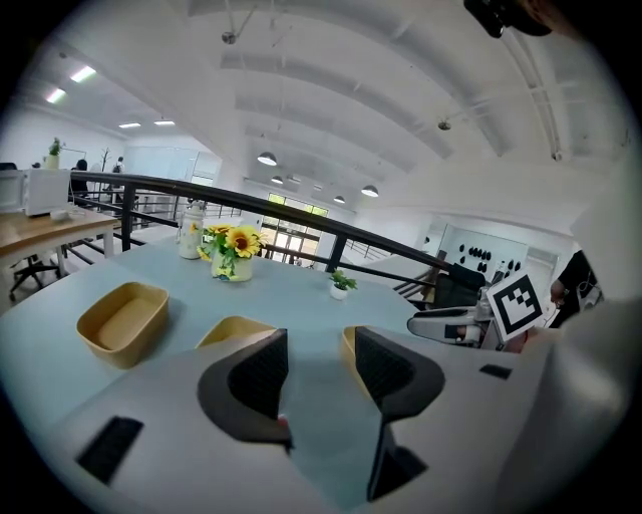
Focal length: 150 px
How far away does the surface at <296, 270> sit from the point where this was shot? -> approx. 2.2 feet
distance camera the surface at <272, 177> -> approx. 18.3 feet
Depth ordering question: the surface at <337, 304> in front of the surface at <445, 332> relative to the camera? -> no
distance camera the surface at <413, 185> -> approx. 12.9 feet
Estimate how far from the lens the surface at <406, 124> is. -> approx. 8.0 feet
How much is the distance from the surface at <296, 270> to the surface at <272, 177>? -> approx. 20.3 feet
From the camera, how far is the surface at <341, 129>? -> approx. 10.4 feet
